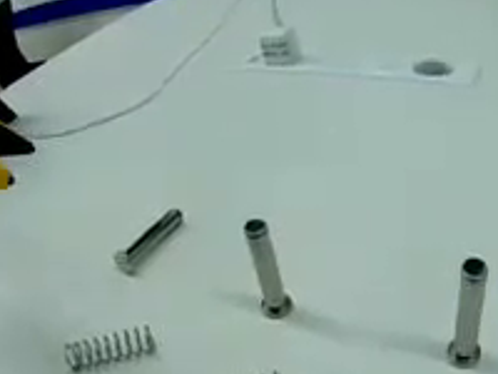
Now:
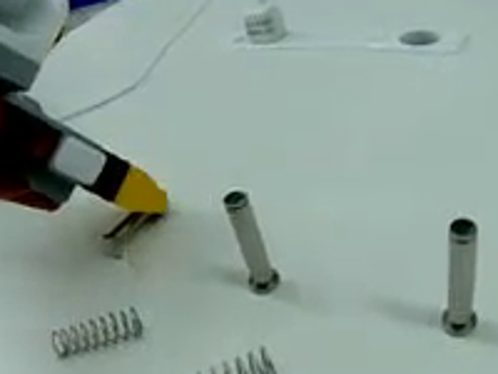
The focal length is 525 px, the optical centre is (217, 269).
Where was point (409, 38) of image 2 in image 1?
[423, 68]
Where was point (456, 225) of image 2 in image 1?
[468, 265]
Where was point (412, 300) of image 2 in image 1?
[419, 331]
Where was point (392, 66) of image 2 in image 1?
[403, 95]
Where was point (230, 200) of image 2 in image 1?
[250, 228]
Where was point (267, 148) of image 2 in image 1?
[281, 172]
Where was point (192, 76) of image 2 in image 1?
[207, 94]
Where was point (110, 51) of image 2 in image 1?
[123, 62]
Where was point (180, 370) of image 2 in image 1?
out of view
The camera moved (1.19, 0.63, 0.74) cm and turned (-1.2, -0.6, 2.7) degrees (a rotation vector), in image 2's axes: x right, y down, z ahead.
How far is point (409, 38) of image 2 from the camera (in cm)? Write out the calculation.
Match in image 1: (423, 68)
Lens distortion: too large to triangulate
Estimated depth: about 45.1 cm
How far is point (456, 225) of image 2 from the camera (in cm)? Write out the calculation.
Match in image 1: (468, 265)
Lens distortion: too large to triangulate
Estimated depth: about 19.0 cm
